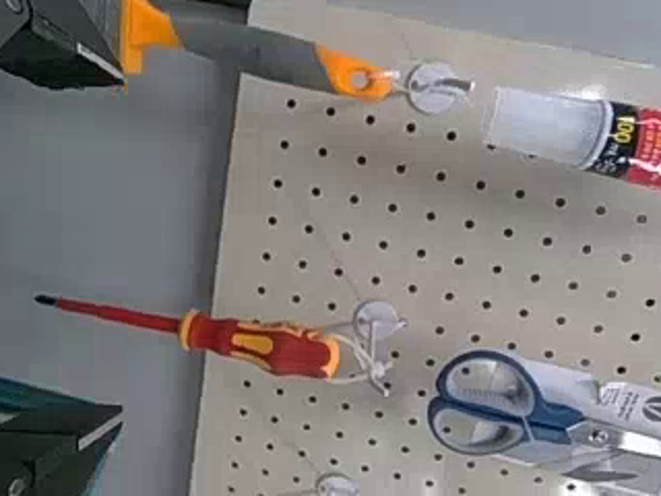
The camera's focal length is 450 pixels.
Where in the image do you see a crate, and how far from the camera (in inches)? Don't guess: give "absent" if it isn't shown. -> absent
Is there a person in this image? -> no
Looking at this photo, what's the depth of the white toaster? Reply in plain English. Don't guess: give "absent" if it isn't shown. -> absent
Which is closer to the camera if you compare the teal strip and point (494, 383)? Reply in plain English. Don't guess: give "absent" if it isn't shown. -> The teal strip is in front.
